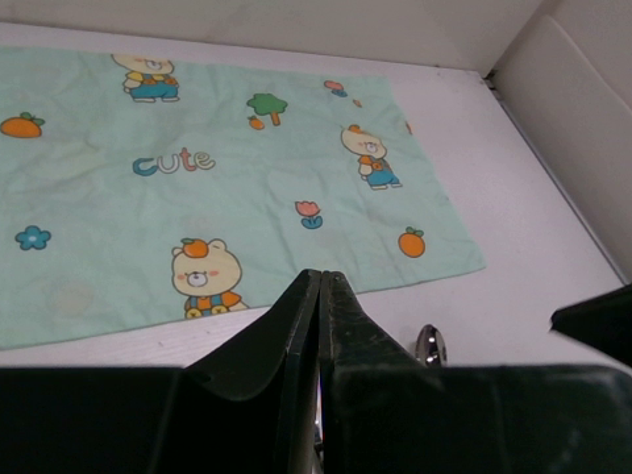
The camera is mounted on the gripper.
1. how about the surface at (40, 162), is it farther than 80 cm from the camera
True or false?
false
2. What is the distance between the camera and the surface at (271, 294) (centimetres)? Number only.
52.5
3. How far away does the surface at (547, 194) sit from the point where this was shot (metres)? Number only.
0.821
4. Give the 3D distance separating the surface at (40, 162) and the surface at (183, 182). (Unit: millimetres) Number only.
137
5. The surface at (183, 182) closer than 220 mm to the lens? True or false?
false
